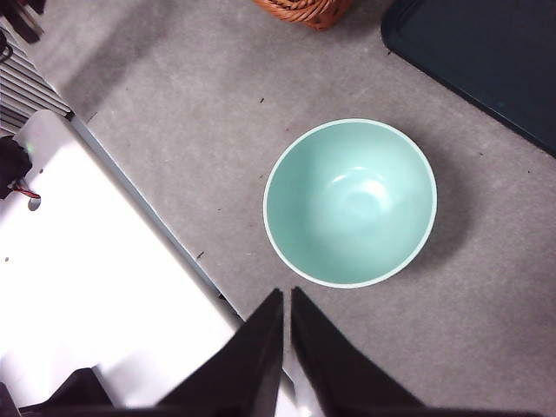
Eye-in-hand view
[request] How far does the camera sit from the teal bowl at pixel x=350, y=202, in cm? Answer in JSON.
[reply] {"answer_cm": 32.1}
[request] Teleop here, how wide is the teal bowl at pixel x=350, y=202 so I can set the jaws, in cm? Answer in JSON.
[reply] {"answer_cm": 11.8}
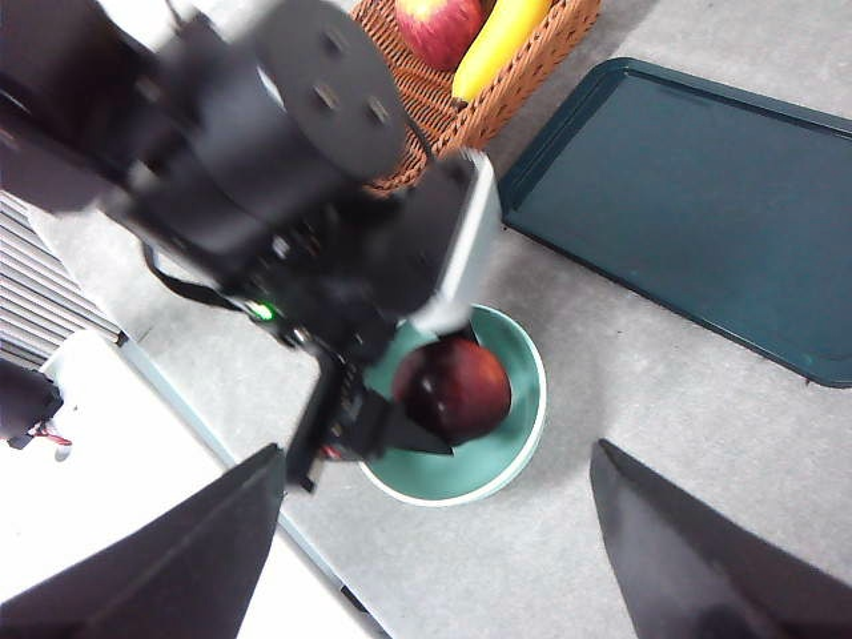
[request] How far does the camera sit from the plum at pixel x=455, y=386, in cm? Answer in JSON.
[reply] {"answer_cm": 30.7}
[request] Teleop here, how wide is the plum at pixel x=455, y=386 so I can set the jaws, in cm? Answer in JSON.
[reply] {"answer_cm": 6.2}
